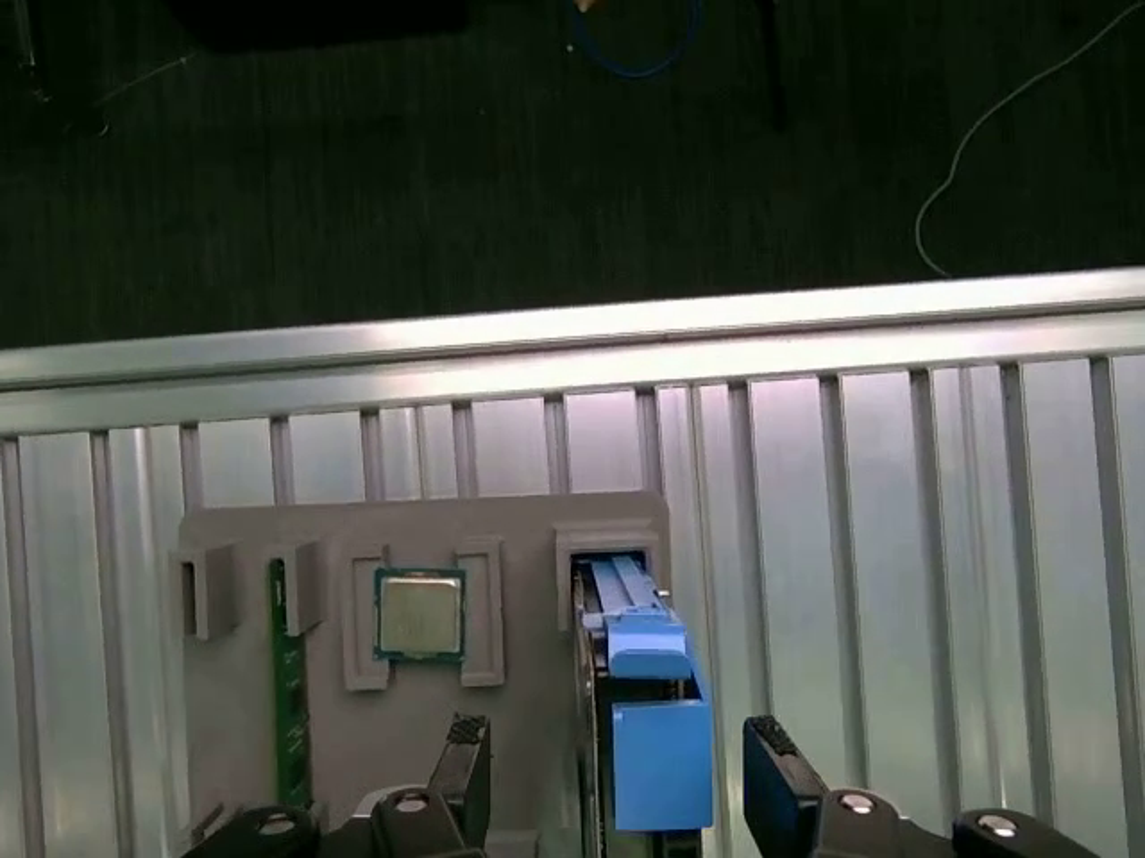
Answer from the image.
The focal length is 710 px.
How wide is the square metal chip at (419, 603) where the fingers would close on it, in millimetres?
Best guess: 35 mm.
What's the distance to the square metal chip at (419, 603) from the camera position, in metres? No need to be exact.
Its depth is about 0.28 m.
